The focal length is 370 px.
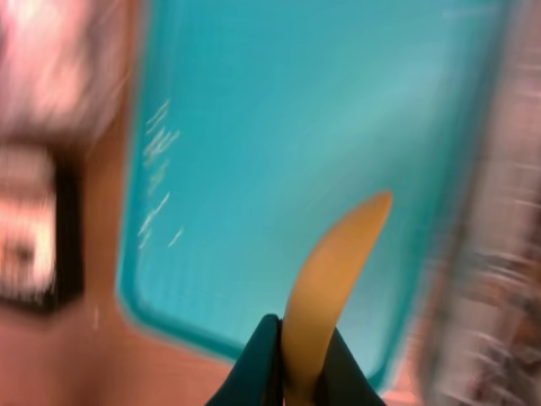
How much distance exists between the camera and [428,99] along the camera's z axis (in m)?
0.290

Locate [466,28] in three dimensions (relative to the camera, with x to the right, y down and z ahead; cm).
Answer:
(15.3, -13.7, 27.4)

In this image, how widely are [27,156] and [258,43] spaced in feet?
0.978

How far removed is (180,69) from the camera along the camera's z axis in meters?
0.366

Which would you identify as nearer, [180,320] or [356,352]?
[356,352]

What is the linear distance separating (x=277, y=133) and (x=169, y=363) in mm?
289

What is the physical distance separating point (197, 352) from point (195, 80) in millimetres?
288

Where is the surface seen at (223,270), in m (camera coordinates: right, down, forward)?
(-0.047, 0.069, 0.379)

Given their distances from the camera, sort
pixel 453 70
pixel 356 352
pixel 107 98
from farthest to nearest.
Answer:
pixel 107 98, pixel 356 352, pixel 453 70

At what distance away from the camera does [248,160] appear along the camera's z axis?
0.353 meters

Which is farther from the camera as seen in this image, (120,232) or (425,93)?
(120,232)

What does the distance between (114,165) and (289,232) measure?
0.684 feet

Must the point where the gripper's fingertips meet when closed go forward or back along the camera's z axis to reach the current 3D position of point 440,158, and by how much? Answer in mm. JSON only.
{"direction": "forward", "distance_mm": 197}

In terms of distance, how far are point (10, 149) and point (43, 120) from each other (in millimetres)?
58

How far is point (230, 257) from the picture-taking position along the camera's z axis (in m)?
0.374

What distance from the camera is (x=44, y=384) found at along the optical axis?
49.8 cm

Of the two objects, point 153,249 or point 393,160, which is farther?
point 153,249

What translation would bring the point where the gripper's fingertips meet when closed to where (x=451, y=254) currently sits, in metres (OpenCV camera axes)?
(0.145, 0.009, 0.201)

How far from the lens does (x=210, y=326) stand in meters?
0.396

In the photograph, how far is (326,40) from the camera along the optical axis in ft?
1.030

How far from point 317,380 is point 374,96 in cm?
27.8

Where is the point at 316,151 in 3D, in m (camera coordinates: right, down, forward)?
(0.042, -0.046, 0.330)

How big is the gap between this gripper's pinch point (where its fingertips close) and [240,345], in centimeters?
31.6

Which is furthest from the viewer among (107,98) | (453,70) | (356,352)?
(107,98)

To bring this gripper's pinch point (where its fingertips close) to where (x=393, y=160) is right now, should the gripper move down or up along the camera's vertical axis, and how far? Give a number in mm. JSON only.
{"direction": "up", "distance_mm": 71}

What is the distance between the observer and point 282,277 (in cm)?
35.8

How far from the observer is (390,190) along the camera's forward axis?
1.017 ft
